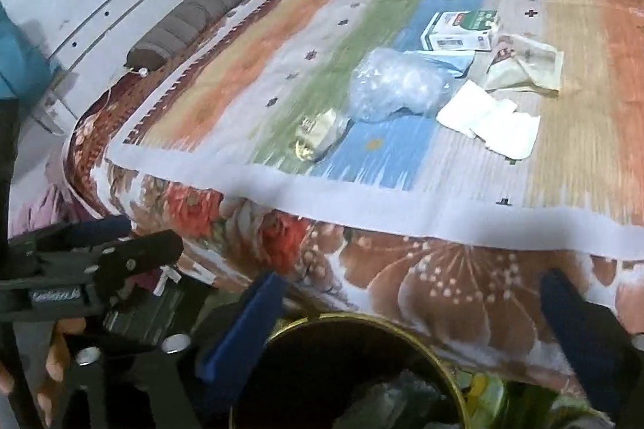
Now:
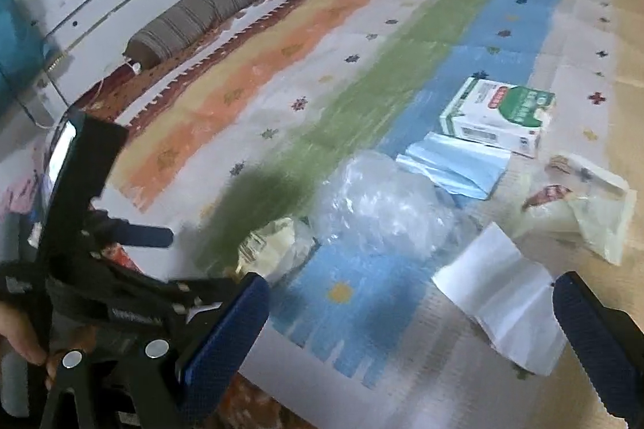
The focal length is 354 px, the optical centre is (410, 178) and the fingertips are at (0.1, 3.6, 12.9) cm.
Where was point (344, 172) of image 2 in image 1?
[367, 61]
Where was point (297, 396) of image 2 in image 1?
[356, 214]
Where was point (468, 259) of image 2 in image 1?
[458, 103]
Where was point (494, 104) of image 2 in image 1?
[456, 23]
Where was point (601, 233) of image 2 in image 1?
[543, 77]
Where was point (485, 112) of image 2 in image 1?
[451, 28]
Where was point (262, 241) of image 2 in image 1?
[312, 121]
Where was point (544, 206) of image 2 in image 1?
[501, 63]
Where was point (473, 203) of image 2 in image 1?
[454, 80]
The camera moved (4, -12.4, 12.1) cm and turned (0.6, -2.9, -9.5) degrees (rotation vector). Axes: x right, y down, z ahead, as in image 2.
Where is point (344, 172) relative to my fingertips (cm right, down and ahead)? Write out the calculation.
In image 1: (367, 61)
Lens distortion: too large to triangulate
Depth: about 25.1 cm
Right of the camera = (x - centre x) * depth / focal length = (344 - 410) * 25.1 / 354 = -4.7 cm
Down from the camera = (y - centre y) * depth / focal length = (172 - 178) * 25.1 / 354 = -0.4 cm
From the fingertips = (right, down, depth) - fingertips = (-4.7, -0.4, 25.1) - (0.1, 3.6, 12.9) = (-4.8, -4.0, 12.2) cm
Between the fingers? no
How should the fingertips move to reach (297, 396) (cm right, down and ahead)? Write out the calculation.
In image 1: (356, 214)
Lens distortion: too large to triangulate
Depth: about 20.4 cm
Right of the camera: about -8.0 cm
Down from the camera: about 15.3 cm
From the fingertips = (right, down, depth) - fingertips = (-8.0, 15.3, 20.4) - (0.1, 3.6, 12.9) = (-8.1, 11.7, 7.5) cm
Between the fingers? no
